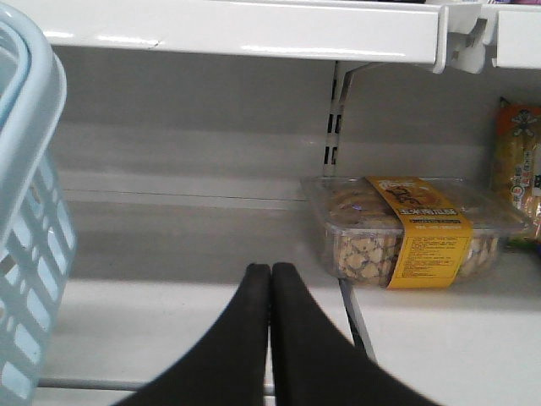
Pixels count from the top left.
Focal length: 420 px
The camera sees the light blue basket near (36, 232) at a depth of 21.3 cm.
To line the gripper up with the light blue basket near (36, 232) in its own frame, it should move 12.0 cm to the left and 2.5 cm down.
